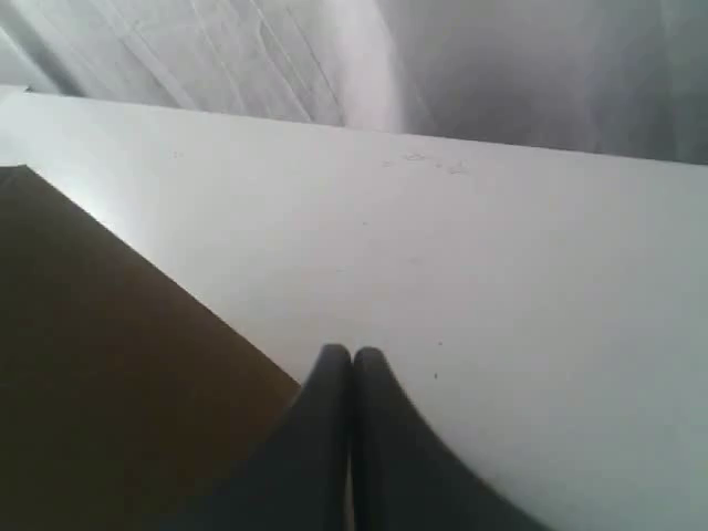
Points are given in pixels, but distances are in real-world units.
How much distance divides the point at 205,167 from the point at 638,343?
50.0cm

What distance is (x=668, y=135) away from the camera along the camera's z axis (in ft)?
1.568

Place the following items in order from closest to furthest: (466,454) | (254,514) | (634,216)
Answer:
(254,514) → (466,454) → (634,216)

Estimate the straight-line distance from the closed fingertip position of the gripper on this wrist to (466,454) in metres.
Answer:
0.245

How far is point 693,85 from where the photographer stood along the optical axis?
435mm

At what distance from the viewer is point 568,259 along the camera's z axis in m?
0.388

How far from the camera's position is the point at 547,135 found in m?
0.551

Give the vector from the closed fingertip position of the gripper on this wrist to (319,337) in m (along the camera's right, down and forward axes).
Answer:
(-0.026, 0.044, 0.312)

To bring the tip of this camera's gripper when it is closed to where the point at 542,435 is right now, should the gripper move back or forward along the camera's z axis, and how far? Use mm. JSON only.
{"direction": "forward", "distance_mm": 204}

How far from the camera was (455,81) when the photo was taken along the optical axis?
56.7cm

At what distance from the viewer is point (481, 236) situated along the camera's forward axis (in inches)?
16.96

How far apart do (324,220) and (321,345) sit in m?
0.134

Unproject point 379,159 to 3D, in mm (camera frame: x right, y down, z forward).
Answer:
(26, -81, 537)

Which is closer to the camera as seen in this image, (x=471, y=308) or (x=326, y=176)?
(x=471, y=308)

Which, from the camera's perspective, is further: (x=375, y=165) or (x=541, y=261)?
(x=375, y=165)

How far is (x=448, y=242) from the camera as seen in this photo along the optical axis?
44.0cm

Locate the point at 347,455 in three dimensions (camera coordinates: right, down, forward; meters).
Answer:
(-0.001, 0.035, 0.090)

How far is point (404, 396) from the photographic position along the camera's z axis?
3.75 inches

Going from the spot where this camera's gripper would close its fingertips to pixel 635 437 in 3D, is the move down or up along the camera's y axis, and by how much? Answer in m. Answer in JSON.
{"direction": "down", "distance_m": 0.076}

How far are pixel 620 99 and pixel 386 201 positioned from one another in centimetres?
22.1

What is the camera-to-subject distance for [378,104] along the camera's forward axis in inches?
25.87

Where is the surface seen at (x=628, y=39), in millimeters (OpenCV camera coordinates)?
(218, -160, 435)

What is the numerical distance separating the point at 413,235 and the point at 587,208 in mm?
136

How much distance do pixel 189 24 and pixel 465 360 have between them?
60.5cm

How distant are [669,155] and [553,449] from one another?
0.310 m

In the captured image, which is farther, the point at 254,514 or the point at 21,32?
the point at 21,32

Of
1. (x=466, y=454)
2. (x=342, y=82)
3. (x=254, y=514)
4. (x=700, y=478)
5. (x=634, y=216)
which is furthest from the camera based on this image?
(x=342, y=82)
